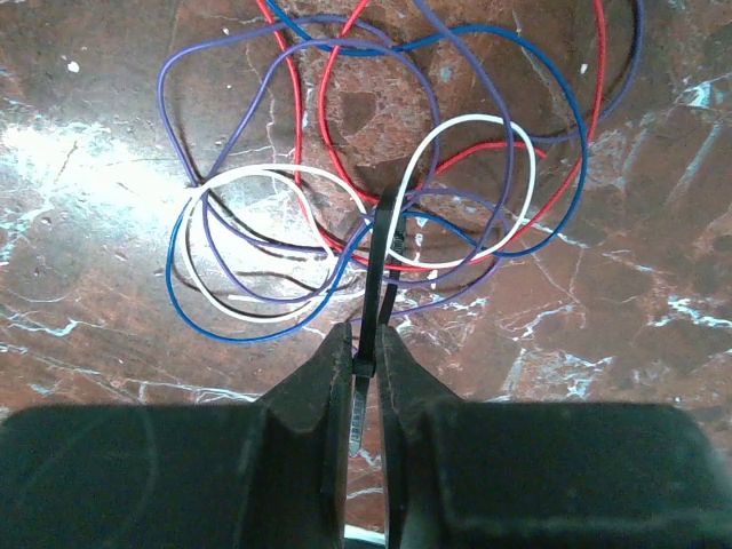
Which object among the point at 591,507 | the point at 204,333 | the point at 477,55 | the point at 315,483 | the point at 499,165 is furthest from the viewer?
the point at 204,333

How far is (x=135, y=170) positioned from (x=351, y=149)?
85 millimetres

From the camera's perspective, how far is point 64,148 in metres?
0.17

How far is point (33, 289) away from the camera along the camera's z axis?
19.7 centimetres

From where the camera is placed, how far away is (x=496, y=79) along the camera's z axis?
0.17 meters

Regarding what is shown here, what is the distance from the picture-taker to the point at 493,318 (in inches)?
8.87

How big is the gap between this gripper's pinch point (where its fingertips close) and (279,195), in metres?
0.07

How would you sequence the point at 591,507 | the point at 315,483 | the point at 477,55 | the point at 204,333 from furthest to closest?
the point at 204,333, the point at 477,55, the point at 315,483, the point at 591,507

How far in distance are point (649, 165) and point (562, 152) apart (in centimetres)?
4.1

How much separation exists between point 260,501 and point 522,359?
218 millimetres

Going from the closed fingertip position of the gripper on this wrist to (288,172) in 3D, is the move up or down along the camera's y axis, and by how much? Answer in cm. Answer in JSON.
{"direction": "up", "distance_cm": 6.0}

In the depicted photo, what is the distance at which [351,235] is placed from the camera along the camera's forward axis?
195mm

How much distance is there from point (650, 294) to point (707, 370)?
76 mm

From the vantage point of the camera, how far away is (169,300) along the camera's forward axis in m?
0.20

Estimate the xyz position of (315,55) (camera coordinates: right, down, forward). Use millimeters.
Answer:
(-19, -79, 159)

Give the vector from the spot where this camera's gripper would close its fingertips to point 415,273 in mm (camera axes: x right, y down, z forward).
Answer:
(27, -20, 60)

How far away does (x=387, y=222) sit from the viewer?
13.5 cm

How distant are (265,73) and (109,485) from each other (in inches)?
6.21

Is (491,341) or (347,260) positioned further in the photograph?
(491,341)

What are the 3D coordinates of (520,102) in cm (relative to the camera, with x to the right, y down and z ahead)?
(5.9, -6.8, 17.3)

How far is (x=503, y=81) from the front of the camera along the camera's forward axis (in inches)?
6.62

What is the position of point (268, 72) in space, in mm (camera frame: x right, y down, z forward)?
(-36, -73, 159)

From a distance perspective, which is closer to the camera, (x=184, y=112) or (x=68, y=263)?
(x=184, y=112)

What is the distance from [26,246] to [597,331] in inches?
10.71

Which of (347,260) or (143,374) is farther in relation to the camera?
(143,374)

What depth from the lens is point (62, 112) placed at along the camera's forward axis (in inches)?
6.36

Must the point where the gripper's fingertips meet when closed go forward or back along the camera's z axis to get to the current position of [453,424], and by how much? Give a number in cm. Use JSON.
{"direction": "back", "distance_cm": 11.2}
